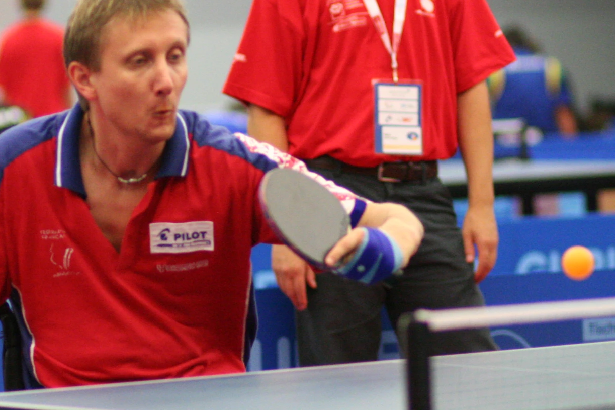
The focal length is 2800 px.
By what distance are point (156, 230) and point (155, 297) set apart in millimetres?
112

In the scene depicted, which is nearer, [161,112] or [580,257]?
[161,112]

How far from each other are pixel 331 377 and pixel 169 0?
672 millimetres

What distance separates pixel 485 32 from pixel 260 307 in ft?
2.90

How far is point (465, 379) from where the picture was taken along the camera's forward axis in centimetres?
380

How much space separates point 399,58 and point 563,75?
57.2 feet

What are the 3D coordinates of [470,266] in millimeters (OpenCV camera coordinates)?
(351, 132, 6039)

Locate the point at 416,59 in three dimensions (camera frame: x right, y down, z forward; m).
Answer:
(0.24, -0.31, 6.06)

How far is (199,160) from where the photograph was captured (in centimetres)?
460

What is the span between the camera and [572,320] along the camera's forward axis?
265 inches

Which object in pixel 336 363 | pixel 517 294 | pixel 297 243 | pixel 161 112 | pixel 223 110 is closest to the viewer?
pixel 297 243

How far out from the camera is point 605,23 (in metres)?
31.2

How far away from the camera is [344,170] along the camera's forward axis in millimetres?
6034

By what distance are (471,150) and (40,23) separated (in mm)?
11992

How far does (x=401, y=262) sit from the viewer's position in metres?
3.98

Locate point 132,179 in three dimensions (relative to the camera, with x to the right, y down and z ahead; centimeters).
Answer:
(-29, -4, 458)

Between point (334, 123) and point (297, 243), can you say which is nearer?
point (297, 243)

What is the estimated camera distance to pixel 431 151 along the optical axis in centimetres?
607

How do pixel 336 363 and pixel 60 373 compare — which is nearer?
pixel 60 373

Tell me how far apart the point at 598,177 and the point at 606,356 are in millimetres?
6806

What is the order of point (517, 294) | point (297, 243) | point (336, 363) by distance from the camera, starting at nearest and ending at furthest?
1. point (297, 243)
2. point (336, 363)
3. point (517, 294)

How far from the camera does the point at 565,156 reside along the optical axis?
15368 mm

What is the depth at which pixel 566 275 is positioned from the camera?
707 centimetres
